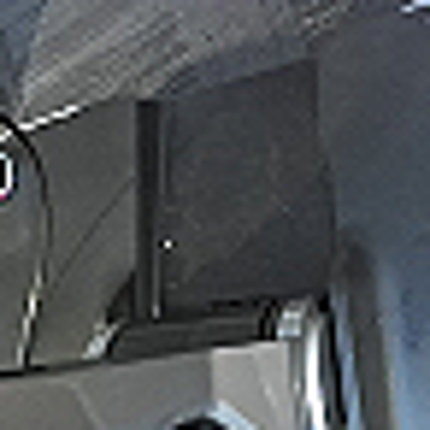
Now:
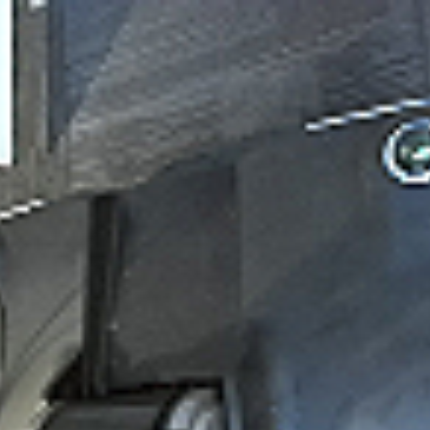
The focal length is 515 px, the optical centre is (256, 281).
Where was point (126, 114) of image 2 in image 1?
[83, 53]
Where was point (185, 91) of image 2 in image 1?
[143, 15]
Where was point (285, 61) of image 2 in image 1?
out of view
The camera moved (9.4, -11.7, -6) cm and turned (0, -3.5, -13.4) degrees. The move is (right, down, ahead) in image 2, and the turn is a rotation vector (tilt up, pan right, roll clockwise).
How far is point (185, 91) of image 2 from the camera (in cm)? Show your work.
Match in image 1: (143, 15)
Lens distortion: small
With the camera's turn undone = (143, 15) rotated by (0, 3.5, 13.4) degrees = (239, 2)
Disparity in y = 2 − 91 = -89 px
Pixels from centre = 2 − 281 = -279 px
Depth = (focal length × move down − pixels from centre × move ahead) / disparity = (515 × (-11.7) − (-279) × (-6)) / (-89) = (-6025.5 − 1674) / (-89) = -7699.5 / (-89) = 86.5 cm
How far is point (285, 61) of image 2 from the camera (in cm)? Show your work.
Match in image 1: out of view, so can't triangulate
Depth ≈ 79.6 cm
